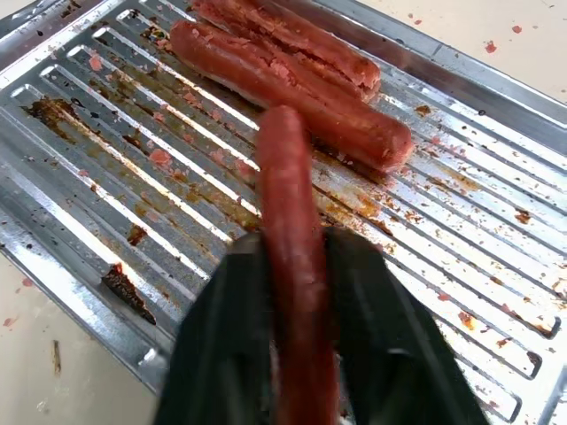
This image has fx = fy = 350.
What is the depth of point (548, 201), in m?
0.120
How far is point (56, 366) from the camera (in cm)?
10.0
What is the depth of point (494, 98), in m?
0.136
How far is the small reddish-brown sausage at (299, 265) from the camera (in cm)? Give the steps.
True size: about 1.3 cm
Edges: (272, 268), (325, 263)
Apparent size = sqrt((325 - 272)^2 + (268 - 263)^2) = 53 px
Depth = focal length * true size / apparent size = 350 * 1.3 / 53 = 8.6 cm
